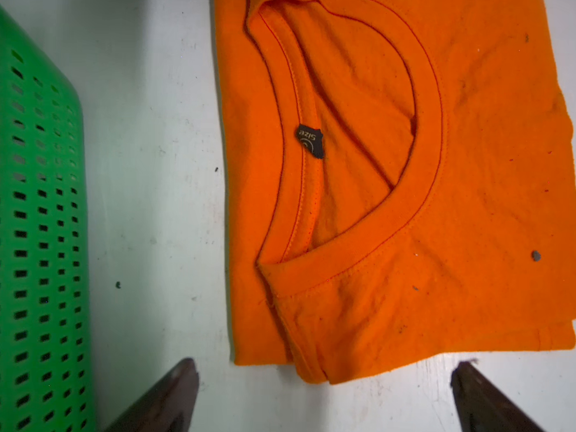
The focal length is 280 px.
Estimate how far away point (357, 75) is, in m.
0.163
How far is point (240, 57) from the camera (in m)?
0.165
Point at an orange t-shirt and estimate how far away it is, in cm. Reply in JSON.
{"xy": [410, 247], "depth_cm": 15.5}
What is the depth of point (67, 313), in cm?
13.6
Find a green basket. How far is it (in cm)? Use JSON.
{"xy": [15, 407], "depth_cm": 10.6}
